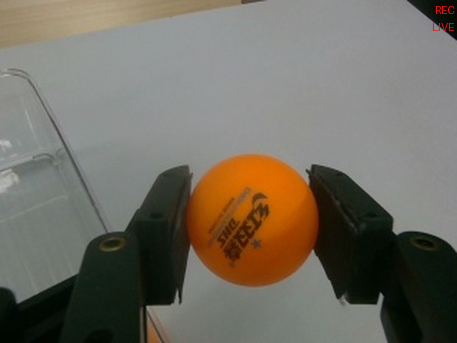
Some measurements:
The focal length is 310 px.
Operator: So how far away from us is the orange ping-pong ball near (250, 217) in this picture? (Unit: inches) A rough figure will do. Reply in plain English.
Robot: 3 inches from the camera.
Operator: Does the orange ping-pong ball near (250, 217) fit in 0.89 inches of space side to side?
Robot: no
